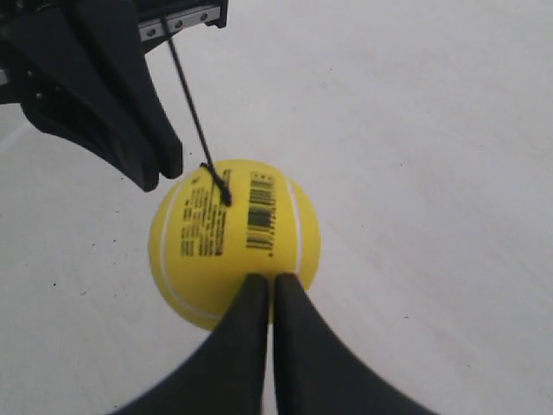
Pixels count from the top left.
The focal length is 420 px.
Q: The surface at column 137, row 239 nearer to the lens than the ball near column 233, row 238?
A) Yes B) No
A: B
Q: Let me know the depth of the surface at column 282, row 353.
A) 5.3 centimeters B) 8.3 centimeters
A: B
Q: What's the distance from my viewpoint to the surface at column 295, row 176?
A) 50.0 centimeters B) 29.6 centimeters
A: B
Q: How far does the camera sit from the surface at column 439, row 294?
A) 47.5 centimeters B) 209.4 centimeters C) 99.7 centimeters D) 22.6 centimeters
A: D
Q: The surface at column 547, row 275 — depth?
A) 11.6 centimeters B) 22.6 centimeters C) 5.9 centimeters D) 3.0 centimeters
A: B
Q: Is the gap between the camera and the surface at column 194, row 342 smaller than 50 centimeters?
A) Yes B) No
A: A
